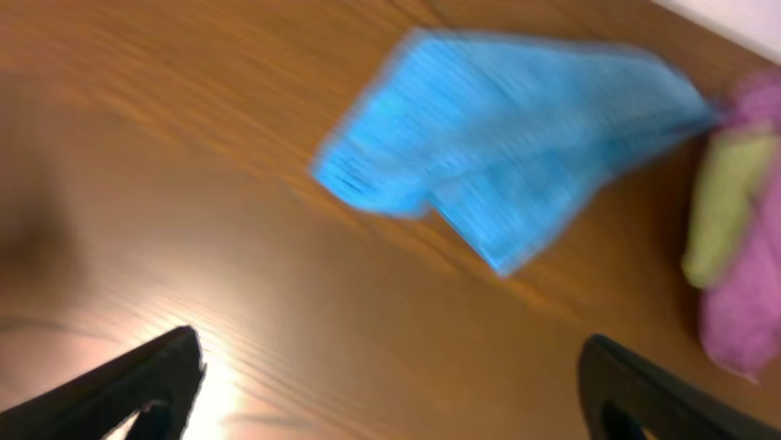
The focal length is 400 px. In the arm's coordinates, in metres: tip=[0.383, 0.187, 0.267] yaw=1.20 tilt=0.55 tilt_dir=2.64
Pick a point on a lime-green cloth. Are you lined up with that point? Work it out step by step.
Lime-green cloth: pixel (730, 179)
Going straight down, the gripper lands at: (363, 290)
Error right in the image ≈ 0.331 m
Error up in the image ≈ 0.103 m
Image right, in the arm's axes = (cos(yaw), sin(yaw)) = (cos(1.20), sin(1.20)) = (0.362, 0.932)
Image up, in the arm's axes = (-sin(yaw), cos(yaw)) = (-0.932, 0.362)
Move = error right × image right + error up × image up = 0.331 × (0.362, 0.932) + 0.103 × (-0.932, 0.362) = (0.024, 0.346) m
New position = tip + move = (0.383, 0.187) + (0.024, 0.346) = (0.407, 0.533) m
Distance to move = √(0.024² + 0.346²) = 0.347 m
Lined up (within 0.02 m)? 0.347 ≥ 0.02, so no
